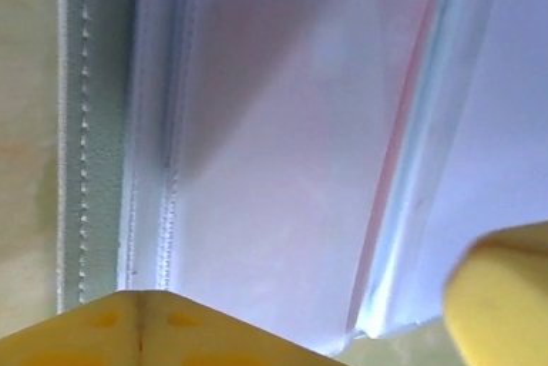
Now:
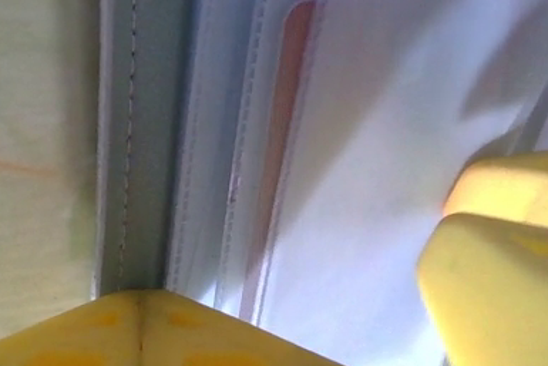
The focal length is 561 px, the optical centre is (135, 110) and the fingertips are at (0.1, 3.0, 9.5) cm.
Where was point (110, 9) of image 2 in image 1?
out of view
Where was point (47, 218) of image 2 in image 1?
[16, 192]
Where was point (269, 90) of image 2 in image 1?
[200, 75]
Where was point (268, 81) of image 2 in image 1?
[199, 67]
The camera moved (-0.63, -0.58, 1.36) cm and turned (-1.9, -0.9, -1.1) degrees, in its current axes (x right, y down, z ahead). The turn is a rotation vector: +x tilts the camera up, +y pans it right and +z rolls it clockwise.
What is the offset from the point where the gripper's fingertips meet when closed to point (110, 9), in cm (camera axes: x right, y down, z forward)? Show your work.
Match in image 1: out of view, so can't triangulate
Depth by eye ≈ 7.6 cm
Right of the camera = (x - centre x) * depth / focal length = (110 - 135) * 7.6 / 561 = -0.3 cm
Down from the camera = (y - centre y) * depth / focal length = (9 - 110) * 7.6 / 561 = -1.4 cm
From the fingertips = (right, down, depth) - fingertips = (-0.3, -1.4, 7.6) - (0.1, 3.0, 9.5) = (-0.4, -4.4, -1.9) cm
Would closing now pinch that exact spot? no
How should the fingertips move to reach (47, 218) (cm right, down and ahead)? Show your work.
Match in image 1: (16, 192)
Lens distortion: small
Without the rotation = (16, 192) rotated by (1.9, 0.9, 1.1) degrees = (24, 171)
Disparity in y = 171 - 218 = -47 px
Pixels from centre = 171 - 110 = 61 px
Depth = (focal length * move down - pixels from centre * move ahead) / disparity = (561 * (-0.58) - 61 * 1.36) / (-47) = (-325.38 - 82.96) / (-47) = -408.34 / (-47) = 8.7 cm
Right of the camera = (x - centre x) * depth / focal length = (47 - 135) * 8.7 / 561 = -1.4 cm
Down from the camera = (y - centre y) * depth / focal length = (218 - 110) * 8.7 / 561 = 1.7 cm
From the fingertips = (right, down, depth) - fingertips = (-1.4, 1.7, 8.7) - (0.1, 3.0, 9.5) = (-1.5, -1.3, -0.8) cm
Would closing now pinch that exact spot? maybe
